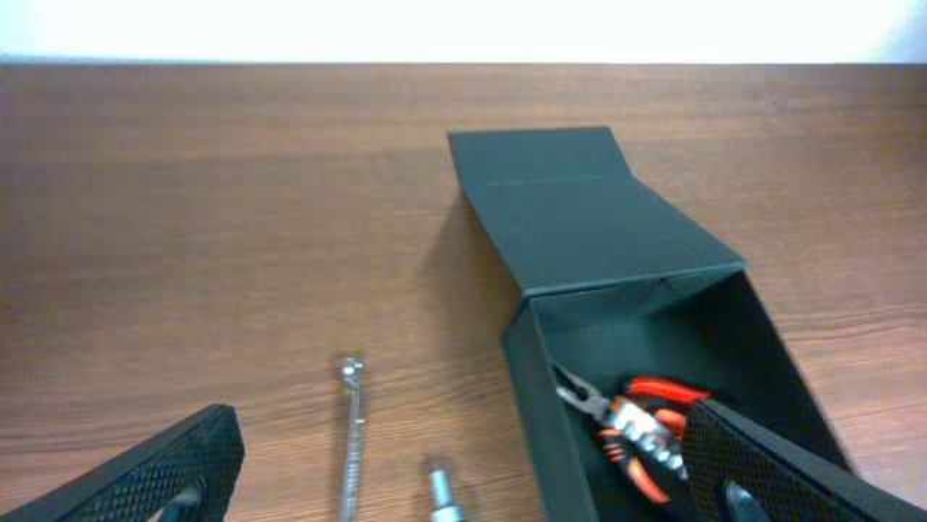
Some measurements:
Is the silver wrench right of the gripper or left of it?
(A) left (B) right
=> A
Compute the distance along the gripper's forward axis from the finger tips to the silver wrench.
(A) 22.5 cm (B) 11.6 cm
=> A
